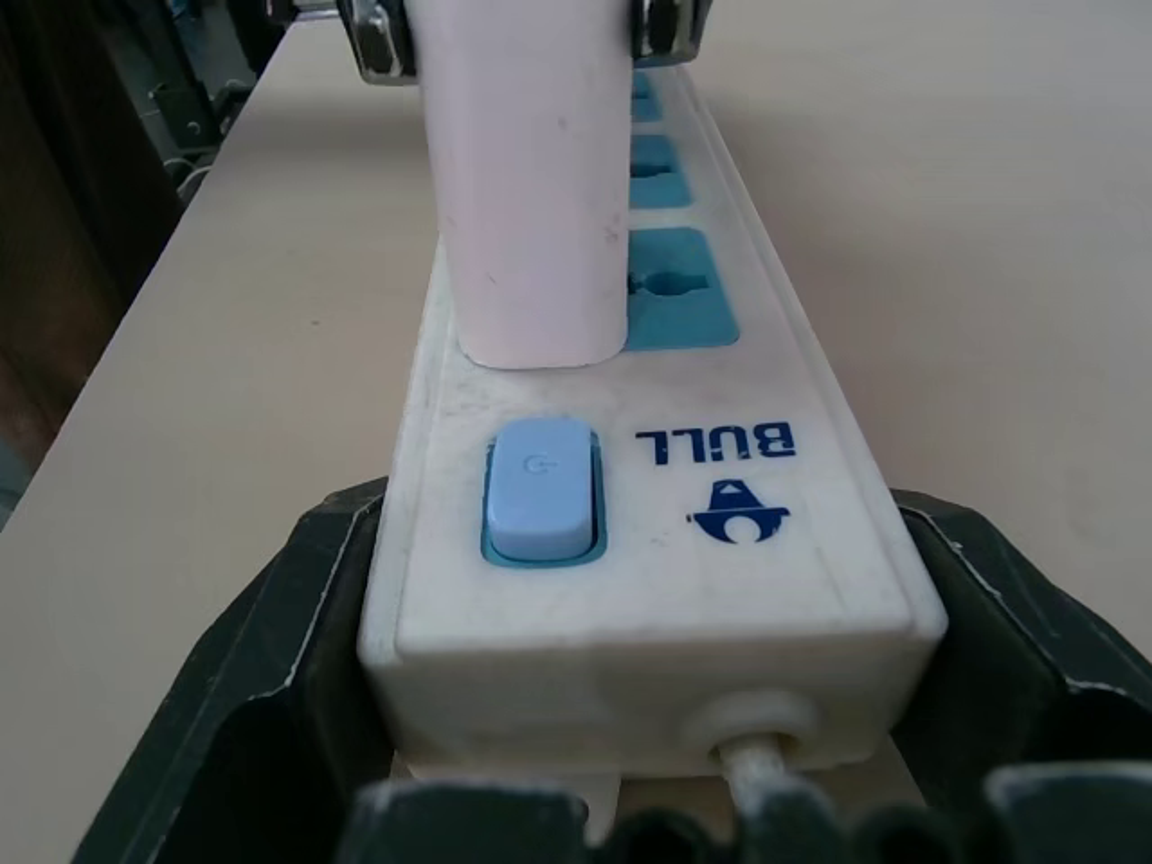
Which sits closer to the frame's right border: the power strip or the blue button at (537,513)?
the power strip
If this picture were rotated 180 degrees, would the power strip end up to the left or right of the blue button at (537,513)?
left
